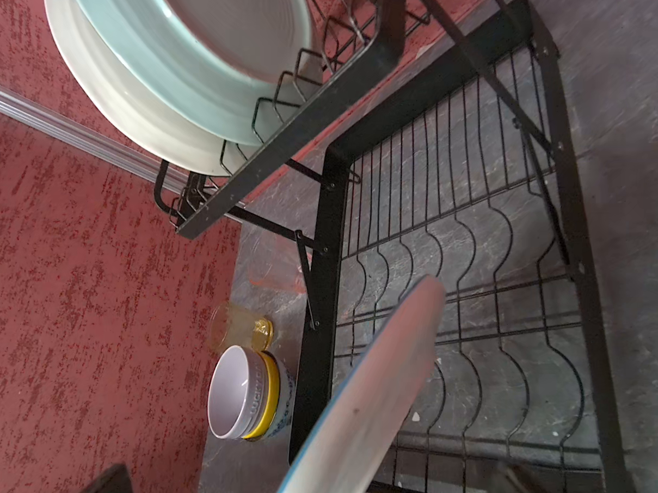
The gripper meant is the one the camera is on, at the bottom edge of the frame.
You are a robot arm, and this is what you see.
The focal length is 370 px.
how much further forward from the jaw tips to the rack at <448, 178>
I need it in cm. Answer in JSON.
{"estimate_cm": 33.8}
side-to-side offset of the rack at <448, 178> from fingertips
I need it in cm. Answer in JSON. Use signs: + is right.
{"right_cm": 15.9}
